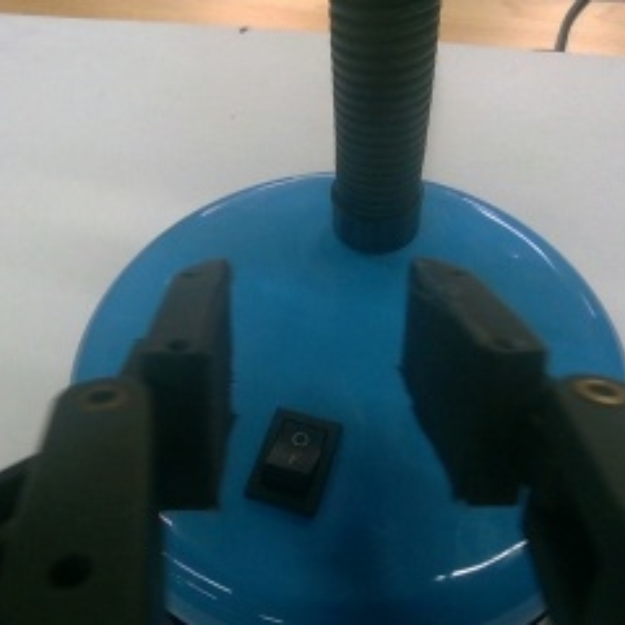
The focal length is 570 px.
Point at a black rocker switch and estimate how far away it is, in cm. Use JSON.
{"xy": [303, 436], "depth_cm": 11.8}
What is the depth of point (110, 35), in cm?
29.4
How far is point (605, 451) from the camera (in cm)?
6.2
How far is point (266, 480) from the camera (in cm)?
11.2
